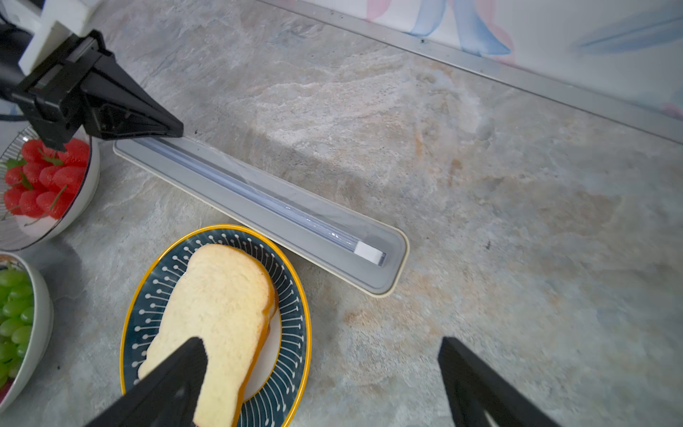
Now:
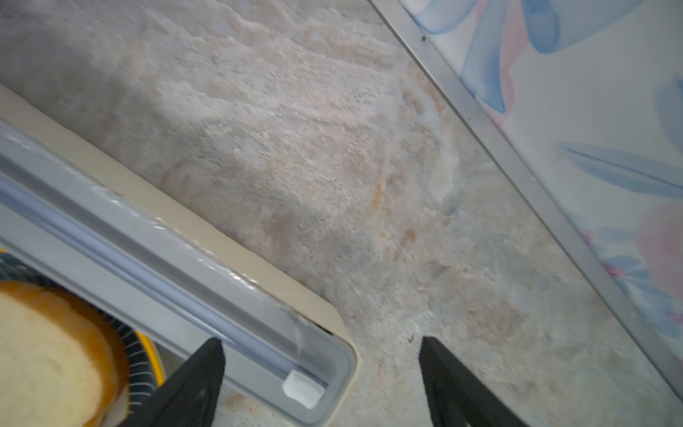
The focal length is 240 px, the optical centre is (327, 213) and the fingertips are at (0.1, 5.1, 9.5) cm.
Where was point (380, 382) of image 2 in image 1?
[471, 288]
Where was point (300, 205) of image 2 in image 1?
[363, 171]
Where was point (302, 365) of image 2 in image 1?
[366, 242]
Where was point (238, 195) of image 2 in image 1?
[321, 178]
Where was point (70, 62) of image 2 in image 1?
[227, 143]
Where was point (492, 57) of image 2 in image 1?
[476, 22]
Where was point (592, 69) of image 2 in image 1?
out of view
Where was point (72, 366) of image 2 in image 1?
[252, 276]
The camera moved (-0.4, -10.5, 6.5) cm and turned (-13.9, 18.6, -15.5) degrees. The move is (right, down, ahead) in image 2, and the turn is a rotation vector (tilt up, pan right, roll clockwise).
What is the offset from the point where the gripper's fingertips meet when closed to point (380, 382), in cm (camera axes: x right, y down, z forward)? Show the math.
Same point in image 1: (471, 288)
Lens distortion: small
Without the rotation = (471, 288) rotated by (13.9, -18.6, 15.5) degrees = (362, 243)
Shift in y = 243 − 382 = -139 px
Pixels from centre = 243 − 213 = 30 px
Depth = (focal length × move down − pixels from centre × move ahead) / shift = (240 × (-10.5) − 30 × 6.5) / (-139) = (-2520 − 195) / (-139) = -2715 / (-139) = 19.5 cm
Right of the camera ≈ 4.4 cm
Down from the camera ≈ 12.8 cm
Offset = (right, down, depth) − fingertips = (4.4, 12.8, 19.5) − (0.1, 5.1, 9.5) = (4.3, 7.7, 10.0) cm
Between the fingers? no
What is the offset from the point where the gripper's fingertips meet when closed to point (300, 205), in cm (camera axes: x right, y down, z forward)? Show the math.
Same point in image 1: (363, 171)
Lens distortion: small
Without the rotation = (363, 171) rotated by (13.9, -18.6, 15.5) degrees = (304, 109)
Shift in y = 109 − 205 = -96 px
Pixels from centre = 109 − 213 = -104 px
Depth = (focal length × move down − pixels from centre × move ahead) / shift = (240 × (-10.5) − (-104) × 6.5) / (-96) = (-2520 − (-676)) / (-96) = -1844 / (-96) = 19.2 cm
Right of the camera = (x − centre x) × depth / focal length = (300 − 327) × 19.2 / 240 = -2.2 cm
Down from the camera = (y − centre y) × depth / focal length = (205 − 213) × 19.2 / 240 = -0.6 cm
Offset = (right, down, depth) − fingertips = (-2.2, -0.6, 19.2) − (0.1, 5.1, 9.5) = (-2.3, -5.7, 9.7) cm
Between the fingers? no
